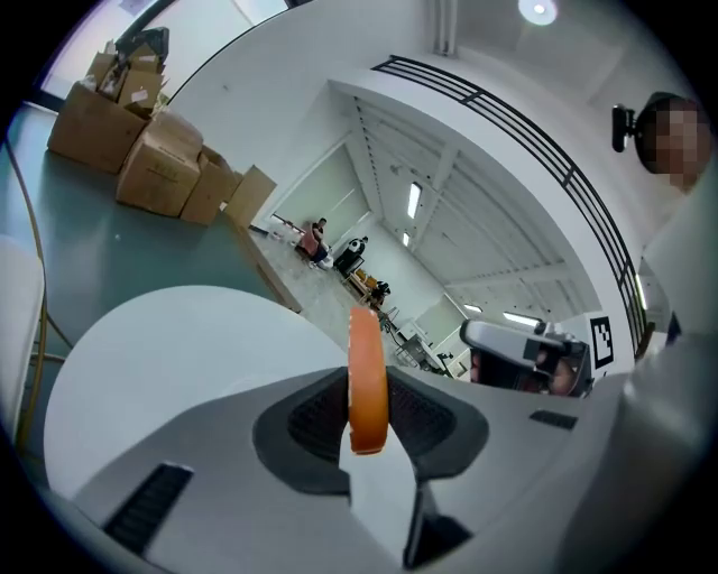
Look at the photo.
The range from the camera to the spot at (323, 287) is 3.79 m.
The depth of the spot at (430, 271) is 5.51 m.
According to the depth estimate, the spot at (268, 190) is 2.39 m from the camera.
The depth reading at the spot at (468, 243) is 2.98 m.
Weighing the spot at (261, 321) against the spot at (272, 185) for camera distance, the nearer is the spot at (261, 321).
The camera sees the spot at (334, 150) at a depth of 2.77 m.
